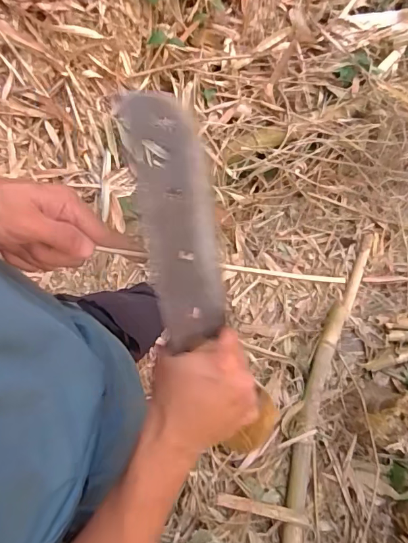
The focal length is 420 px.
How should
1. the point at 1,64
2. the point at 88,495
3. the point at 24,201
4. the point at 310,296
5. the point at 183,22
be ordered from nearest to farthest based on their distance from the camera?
1. the point at 24,201
2. the point at 88,495
3. the point at 1,64
4. the point at 183,22
5. the point at 310,296

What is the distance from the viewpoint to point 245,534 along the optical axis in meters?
1.227

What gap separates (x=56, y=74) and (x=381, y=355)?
55.73 inches

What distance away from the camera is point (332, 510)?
1305 mm

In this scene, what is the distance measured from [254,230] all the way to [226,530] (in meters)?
0.995

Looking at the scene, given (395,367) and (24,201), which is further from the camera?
(395,367)

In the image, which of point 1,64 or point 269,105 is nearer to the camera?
point 1,64

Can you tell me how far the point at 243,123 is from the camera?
55.79 inches

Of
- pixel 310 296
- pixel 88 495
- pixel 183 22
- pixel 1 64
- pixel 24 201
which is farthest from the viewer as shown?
pixel 310 296

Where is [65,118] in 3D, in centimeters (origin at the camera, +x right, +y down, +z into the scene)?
(-42.0, -46.6, 127.0)

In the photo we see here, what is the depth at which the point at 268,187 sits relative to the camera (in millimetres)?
1550

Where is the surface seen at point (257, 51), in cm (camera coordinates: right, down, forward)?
(19.2, -78.8, 150.1)

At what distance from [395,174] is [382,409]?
3.073ft

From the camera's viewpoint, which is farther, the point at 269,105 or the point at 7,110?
the point at 269,105

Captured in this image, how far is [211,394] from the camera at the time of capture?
0.358 m

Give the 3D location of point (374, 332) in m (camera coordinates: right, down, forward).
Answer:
(0.627, 0.224, 1.540)

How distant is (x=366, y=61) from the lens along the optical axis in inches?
63.41

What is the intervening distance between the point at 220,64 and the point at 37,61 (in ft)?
2.018

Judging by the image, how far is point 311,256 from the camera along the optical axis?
159.8cm

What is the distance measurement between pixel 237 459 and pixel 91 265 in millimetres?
775

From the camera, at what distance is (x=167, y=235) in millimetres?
330

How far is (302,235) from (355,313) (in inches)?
14.09

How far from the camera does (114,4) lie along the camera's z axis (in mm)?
1261
